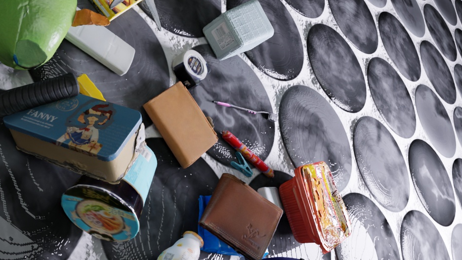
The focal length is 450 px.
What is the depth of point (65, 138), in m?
0.563
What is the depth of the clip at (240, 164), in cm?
87.3
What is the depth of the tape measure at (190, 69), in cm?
85.7
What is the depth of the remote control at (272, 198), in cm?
84.2
